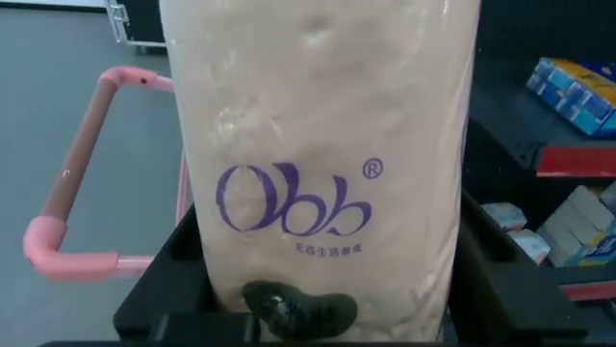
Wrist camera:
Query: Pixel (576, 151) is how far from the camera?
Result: Approx. 0.421 metres.
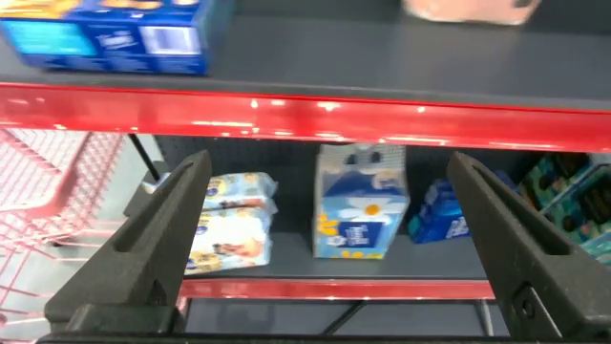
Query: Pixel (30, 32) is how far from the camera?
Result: Approx. 0.253 metres.
